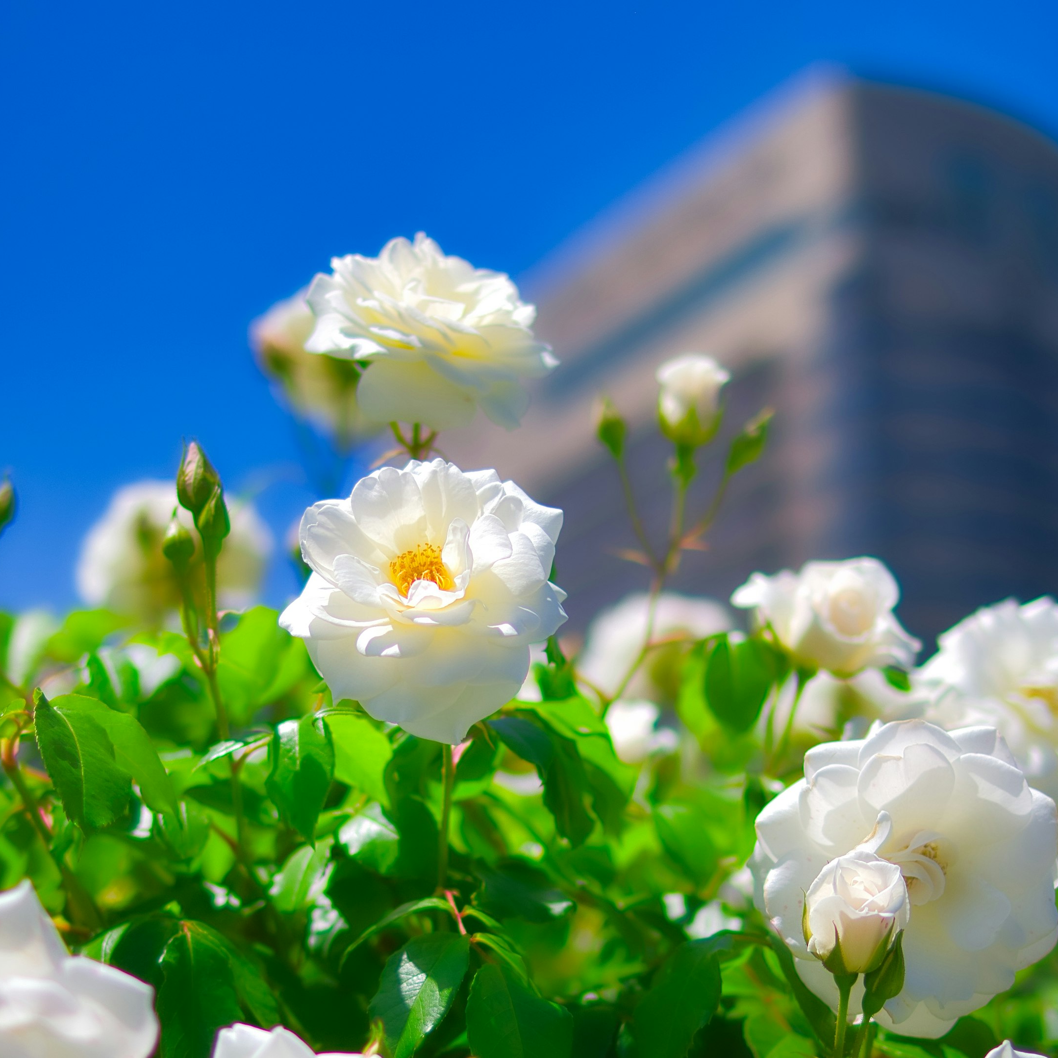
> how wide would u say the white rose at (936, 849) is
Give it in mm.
Maybe 78 mm.
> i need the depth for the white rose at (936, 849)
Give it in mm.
379 mm.
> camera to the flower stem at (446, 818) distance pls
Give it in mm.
About 395 mm from the camera.
